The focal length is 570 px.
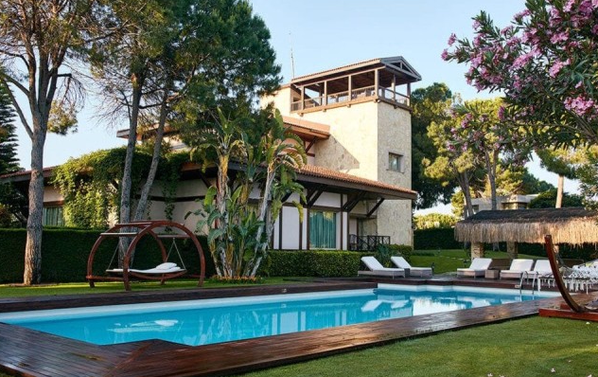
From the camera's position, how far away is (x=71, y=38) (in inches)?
507

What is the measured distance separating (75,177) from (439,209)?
27676mm

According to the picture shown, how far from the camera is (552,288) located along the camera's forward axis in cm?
1512

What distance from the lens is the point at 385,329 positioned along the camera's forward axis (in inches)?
281

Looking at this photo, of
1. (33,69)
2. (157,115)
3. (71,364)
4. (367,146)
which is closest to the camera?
(71,364)

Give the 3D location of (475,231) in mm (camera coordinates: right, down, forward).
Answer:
(6730, 1641, 21778)

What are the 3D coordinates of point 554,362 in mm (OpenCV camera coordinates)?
(2272, 1547, 5091)

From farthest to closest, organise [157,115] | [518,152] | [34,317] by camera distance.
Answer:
[157,115]
[34,317]
[518,152]

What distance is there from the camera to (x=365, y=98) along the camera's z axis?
27220 mm

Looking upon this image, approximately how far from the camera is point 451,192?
39.4 meters

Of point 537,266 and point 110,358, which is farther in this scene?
point 537,266

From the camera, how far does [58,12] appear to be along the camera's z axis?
534 inches

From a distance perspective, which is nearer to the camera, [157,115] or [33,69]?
[33,69]

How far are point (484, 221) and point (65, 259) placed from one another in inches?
586

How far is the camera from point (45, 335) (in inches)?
260

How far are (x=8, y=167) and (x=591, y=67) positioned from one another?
29409mm

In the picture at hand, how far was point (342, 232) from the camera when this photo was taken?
2299 centimetres

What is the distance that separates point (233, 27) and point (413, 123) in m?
21.7

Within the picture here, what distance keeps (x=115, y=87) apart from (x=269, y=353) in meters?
13.0

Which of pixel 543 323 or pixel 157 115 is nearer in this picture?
pixel 543 323

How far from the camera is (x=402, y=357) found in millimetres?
5444

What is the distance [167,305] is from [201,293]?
0.82 meters

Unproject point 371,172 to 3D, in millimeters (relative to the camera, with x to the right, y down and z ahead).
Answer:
(3397, -733, 26786)
